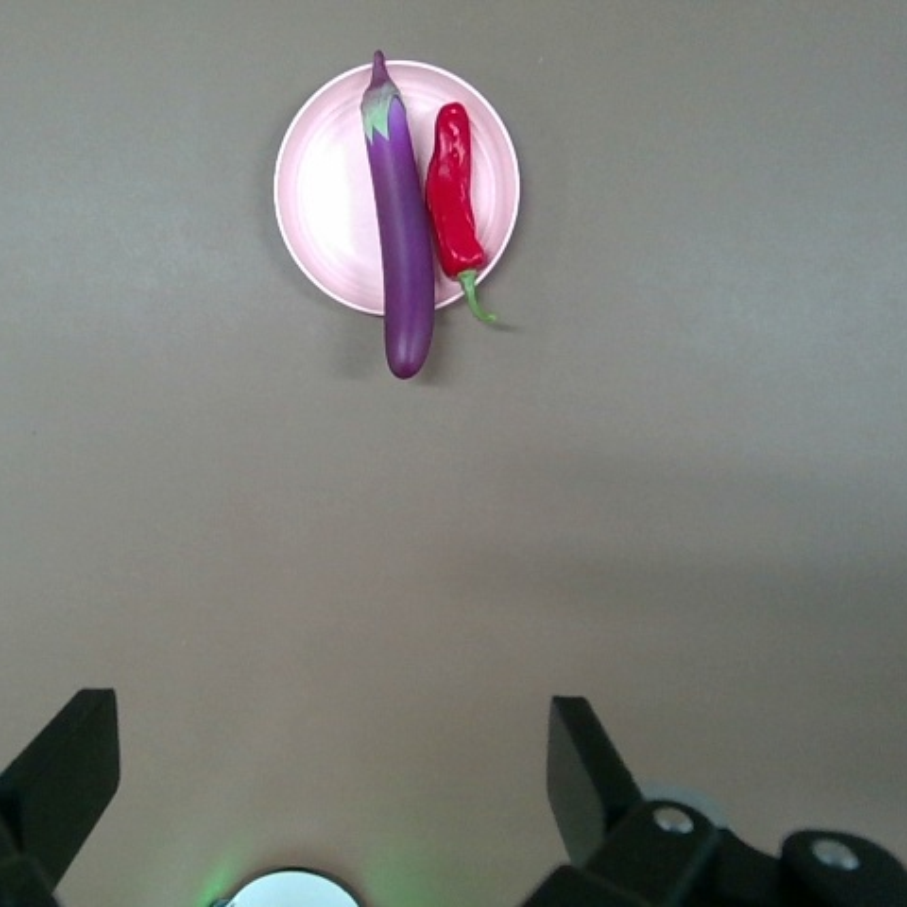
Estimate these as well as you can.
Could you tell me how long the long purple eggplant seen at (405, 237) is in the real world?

~9.9 inches

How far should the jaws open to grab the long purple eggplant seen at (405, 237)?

~1.5 inches

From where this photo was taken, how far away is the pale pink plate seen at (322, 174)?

~23.9 inches

